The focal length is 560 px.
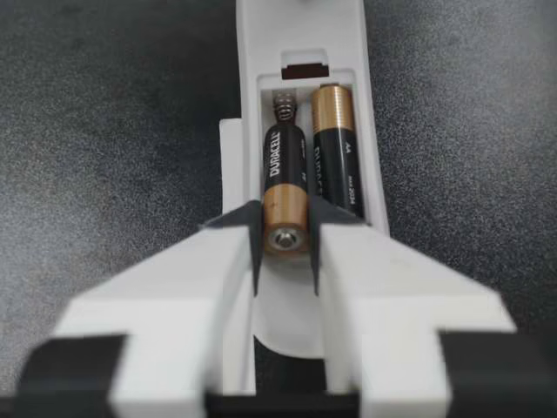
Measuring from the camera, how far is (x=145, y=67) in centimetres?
21.5

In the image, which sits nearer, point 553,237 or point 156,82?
point 553,237

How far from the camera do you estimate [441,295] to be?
67 mm

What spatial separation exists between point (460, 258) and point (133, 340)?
0.484ft

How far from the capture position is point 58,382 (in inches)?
2.18

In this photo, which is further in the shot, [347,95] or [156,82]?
[156,82]

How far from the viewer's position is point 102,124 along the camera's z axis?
0.681ft

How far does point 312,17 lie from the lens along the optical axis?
0.615ft

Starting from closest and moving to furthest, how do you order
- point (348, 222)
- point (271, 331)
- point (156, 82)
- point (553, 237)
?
point (348, 222) < point (271, 331) < point (553, 237) < point (156, 82)

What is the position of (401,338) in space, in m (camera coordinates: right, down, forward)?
(0.014, 0.013, 0.061)

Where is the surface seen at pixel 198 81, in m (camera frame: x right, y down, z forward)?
(-0.030, -0.052, 0.212)

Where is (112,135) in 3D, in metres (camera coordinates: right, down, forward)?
(-0.061, -0.030, 0.206)

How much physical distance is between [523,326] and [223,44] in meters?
0.15

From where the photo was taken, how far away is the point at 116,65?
21.6 cm

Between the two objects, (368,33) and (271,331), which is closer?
(271,331)

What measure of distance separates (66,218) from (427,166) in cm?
12.9

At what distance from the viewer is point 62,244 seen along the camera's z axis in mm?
193

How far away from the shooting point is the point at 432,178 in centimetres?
19.6

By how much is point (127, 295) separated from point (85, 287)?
12.8cm

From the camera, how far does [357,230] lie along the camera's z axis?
0.327 feet

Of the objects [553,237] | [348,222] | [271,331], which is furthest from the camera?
[553,237]

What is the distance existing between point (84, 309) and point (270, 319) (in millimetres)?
102

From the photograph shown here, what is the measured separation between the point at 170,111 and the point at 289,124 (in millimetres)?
56
